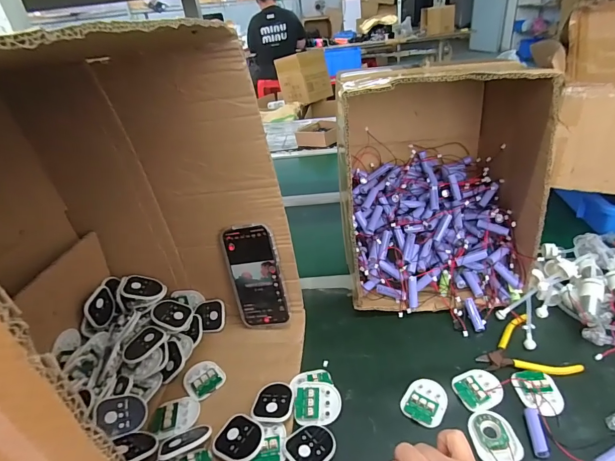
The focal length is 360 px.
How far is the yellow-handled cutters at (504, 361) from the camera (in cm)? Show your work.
Edges: (516, 315), (581, 373)
Physical size parallel to the image plane ~ 11.9 cm
Size in the image = sqrt((581 - 516)**2 + (373 - 315)**2) = 87 px
Distance from the camera = focal length * physical size / size in the image = 360 * 11.9 / 87 = 49.2 cm
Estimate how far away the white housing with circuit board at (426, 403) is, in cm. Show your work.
Edges: (406, 390), (445, 413)
Physical size parallel to the image plane ~ 5.7 cm
Size in the image = sqrt((445 - 406)**2 + (413 - 390)**2) = 45 px
Distance from the camera = focal length * physical size / size in the image = 360 * 5.7 / 45 = 45.6 cm
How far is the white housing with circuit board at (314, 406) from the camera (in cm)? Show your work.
Edges: (293, 403), (342, 403)
Physical size parallel to the image plane ~ 6.2 cm
Size in the image = 342 - 293 = 49 px
Distance from the camera = focal length * physical size / size in the image = 360 * 6.2 / 49 = 45.6 cm
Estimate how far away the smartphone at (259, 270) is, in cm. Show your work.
Edges: (244, 225), (266, 325)
Physical size parallel to the image plane ~ 15.9 cm
Size in the image = sqrt((266 - 244)**2 + (325 - 225)**2) = 102 px
Distance from the camera = focal length * physical size / size in the image = 360 * 15.9 / 102 = 56.1 cm
